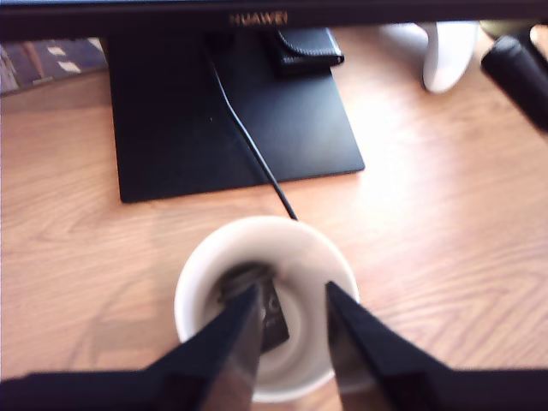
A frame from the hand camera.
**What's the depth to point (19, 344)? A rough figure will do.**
In this image, the depth of point (19, 344) is roughly 25 cm.

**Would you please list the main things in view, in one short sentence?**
I can see a Huawei monitor with a black stand base, a black cable, a white cup with dark items inside, a small black case, a white rounded object and the gripper's fingers on a wooden surface.

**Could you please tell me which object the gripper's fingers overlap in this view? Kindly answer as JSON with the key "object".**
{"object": "white cup"}

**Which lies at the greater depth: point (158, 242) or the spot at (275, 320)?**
Of the two, point (158, 242) and the spot at (275, 320), the farther is point (158, 242).

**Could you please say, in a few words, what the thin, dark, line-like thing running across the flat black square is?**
A black cable.

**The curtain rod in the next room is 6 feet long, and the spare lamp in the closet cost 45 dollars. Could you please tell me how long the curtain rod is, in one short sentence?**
The curtain rod is 6 feet long.

